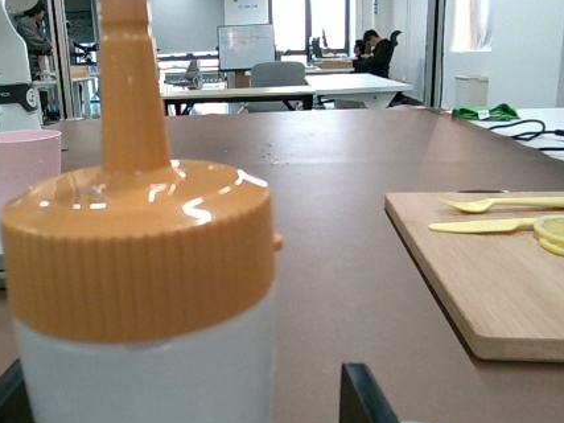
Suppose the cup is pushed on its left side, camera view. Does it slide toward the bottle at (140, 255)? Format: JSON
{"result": "yes"}
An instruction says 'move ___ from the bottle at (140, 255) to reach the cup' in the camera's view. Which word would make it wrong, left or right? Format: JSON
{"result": "right"}
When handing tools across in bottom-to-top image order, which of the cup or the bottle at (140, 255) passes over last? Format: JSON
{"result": "the cup"}
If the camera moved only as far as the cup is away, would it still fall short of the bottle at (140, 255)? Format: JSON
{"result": "no"}
